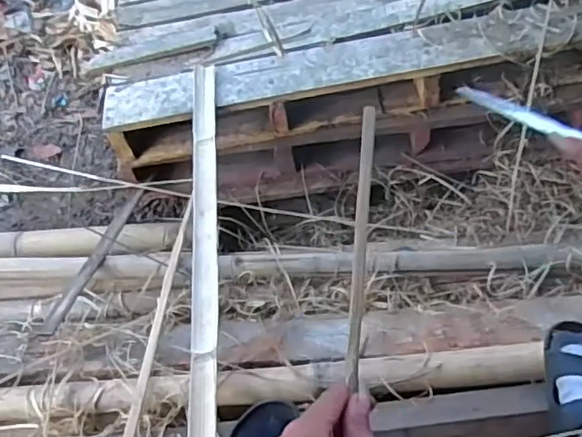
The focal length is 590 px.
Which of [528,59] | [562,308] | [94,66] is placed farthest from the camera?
[94,66]

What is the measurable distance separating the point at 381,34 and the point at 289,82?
21.2 centimetres

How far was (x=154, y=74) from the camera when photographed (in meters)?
1.185

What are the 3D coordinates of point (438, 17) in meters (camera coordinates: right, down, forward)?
(0.285, -0.389, 1.133)

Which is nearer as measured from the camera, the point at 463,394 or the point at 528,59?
the point at 463,394

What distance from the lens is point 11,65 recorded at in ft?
5.580

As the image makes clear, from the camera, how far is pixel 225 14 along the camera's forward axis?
1.273 meters

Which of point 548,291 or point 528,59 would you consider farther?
point 528,59

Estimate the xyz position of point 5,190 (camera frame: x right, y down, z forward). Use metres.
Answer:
(-0.717, -0.069, 1.471)

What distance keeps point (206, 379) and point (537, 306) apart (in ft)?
1.666

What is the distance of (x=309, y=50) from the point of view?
1.144m

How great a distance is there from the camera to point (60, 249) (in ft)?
4.214

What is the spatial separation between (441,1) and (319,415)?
1012 millimetres

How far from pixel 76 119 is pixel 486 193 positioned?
3.590ft

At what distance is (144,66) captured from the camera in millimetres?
1202

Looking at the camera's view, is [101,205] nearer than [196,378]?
No

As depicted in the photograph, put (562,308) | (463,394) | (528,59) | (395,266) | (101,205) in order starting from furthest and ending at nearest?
(101,205) > (528,59) > (395,266) > (562,308) > (463,394)

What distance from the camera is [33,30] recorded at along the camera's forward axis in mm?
1777

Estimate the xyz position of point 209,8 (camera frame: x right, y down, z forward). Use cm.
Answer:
(-18.2, -46.5, 129.9)

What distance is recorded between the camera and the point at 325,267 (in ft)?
3.297

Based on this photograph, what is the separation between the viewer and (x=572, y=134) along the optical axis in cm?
49.9

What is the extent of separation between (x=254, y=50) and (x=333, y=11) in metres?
0.191

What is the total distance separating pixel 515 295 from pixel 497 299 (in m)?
0.027
